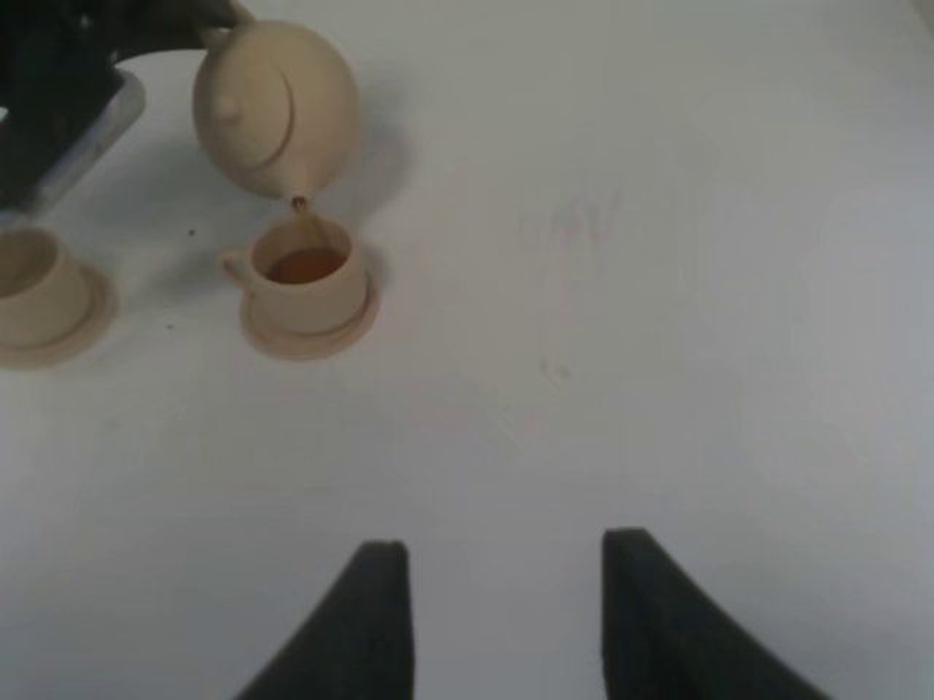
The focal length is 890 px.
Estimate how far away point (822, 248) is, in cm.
50.0
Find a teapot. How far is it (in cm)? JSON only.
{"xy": [278, 95], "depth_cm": 41.4}
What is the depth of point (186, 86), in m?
0.619
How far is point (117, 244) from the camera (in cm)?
52.6
